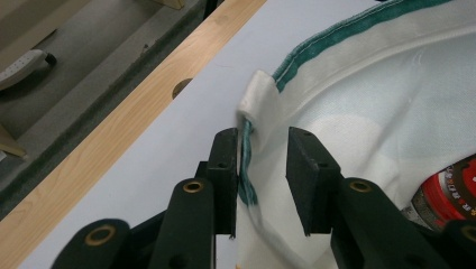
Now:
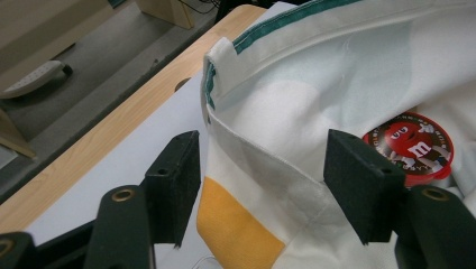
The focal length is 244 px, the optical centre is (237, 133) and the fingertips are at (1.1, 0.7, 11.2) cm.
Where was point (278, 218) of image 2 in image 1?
out of view
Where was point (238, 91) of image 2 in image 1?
[278, 138]
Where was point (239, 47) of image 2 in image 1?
[282, 82]
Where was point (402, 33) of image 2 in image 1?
out of view
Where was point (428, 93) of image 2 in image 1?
out of view
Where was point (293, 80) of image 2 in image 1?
[347, 114]
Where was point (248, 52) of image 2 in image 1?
[291, 84]
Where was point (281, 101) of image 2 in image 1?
[334, 145]
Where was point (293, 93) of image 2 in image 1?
[348, 133]
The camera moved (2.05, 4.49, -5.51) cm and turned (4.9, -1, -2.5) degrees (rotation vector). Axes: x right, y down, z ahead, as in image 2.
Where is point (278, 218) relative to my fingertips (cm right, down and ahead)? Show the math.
In image 1: out of view, so can't triangulate
Depth by eye ≈ 15.7 cm
Right of the camera = (x − centre x) × depth ÷ focal length = (278 − 237) × 15.7 ÷ 244 = 2.6 cm
Down from the camera = (y − centre y) × depth ÷ focal length = (218 − 133) × 15.7 ÷ 244 = 5.5 cm
From the fingertips = (right, down, depth) − fingertips = (2.6, 5.5, 15.7) − (1.1, 0.7, 11.2) = (1.5, 4.8, 4.5) cm
If I closed now, would that point be between the fingertips? no
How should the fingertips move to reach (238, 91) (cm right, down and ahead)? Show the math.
In image 1: (278, 138)
Lens distortion: small
With the camera's turn undone = (278, 138) rotated by (-4.9, 1, 2.5) degrees = (282, 161)
Parallax in y = 161 − 91 = 70 px
Pixels from centre = 161 − 133 = 28 px
Depth = (focal length × move down − pixels from centre × move ahead) ÷ parallax = (244 × 4.49 − 28 × (-5.51)) ÷ 70 = (1095.56 − (-154.28)) ÷ 70 = 1249.84 ÷ 70 = 17.9 cm
Right of the camera = (x − centre x) × depth ÷ focal length = (238 − 237) × 17.9 ÷ 244 = 0.1 cm
Down from the camera = (y − centre y) × depth ÷ focal length = (91 − 133) × 17.9 ÷ 244 = -3.1 cm
From the fingertips = (right, down, depth) − fingertips = (0.1, -3.1, 17.9) − (1.1, 0.7, 11.2) = (-1.0, -3.8, 6.7) cm
If I closed now, would that point be between the fingertips? no
